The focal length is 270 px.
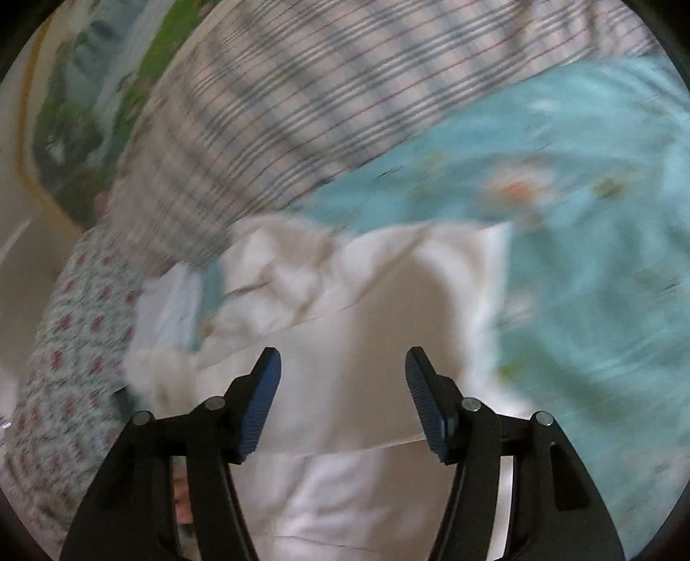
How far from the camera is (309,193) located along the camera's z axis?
0.435m

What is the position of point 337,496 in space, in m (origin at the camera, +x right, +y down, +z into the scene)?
(-0.003, 0.179, 0.172)

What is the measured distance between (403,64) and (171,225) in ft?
1.860

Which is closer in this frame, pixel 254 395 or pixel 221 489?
pixel 221 489

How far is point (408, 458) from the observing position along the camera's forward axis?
0.177m

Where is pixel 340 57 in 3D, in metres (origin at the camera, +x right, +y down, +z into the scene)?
(-0.002, -0.326, 0.277)

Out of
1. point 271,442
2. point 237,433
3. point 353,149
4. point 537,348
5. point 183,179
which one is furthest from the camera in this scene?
point 183,179

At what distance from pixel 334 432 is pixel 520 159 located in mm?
352

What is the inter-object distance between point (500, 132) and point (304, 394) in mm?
394

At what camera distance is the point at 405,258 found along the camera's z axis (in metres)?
0.281

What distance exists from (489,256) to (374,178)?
0.711 feet

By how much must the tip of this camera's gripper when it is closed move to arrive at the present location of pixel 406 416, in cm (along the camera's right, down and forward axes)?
(5.4, 7.5, 7.2)

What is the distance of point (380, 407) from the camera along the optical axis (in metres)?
0.221

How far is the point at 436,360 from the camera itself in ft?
0.680

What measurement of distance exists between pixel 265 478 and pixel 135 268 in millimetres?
799

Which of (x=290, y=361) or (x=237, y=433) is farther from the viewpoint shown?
(x=290, y=361)

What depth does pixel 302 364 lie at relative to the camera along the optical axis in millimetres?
299

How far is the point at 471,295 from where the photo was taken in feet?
0.667

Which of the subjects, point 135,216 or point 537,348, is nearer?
point 537,348

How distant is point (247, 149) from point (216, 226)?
209 millimetres

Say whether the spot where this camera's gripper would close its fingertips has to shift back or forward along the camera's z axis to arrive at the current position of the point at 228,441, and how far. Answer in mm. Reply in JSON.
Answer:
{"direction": "back", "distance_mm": 64}

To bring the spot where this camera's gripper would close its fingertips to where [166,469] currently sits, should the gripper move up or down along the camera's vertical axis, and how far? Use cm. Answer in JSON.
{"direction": "down", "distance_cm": 2.0}

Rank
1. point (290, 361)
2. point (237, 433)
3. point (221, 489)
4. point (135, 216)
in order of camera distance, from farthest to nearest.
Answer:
1. point (135, 216)
2. point (290, 361)
3. point (237, 433)
4. point (221, 489)

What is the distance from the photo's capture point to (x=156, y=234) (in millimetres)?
541

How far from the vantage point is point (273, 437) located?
224 millimetres

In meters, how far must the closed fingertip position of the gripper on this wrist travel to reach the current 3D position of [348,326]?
0.170

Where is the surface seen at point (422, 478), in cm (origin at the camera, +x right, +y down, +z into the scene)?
(6.3, 15.1, 15.9)
